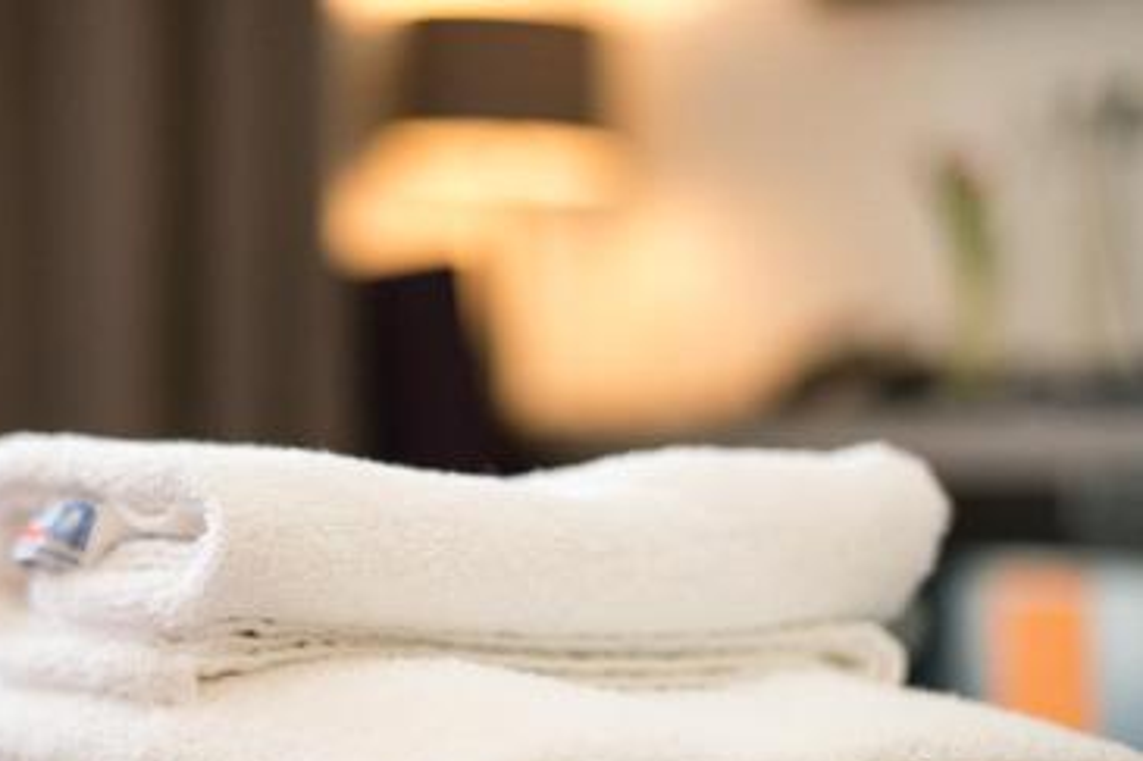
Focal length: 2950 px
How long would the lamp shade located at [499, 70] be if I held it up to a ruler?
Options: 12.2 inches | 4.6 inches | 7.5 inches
12.2 inches
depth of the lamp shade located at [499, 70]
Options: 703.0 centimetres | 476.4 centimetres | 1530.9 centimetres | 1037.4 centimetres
476.4 centimetres
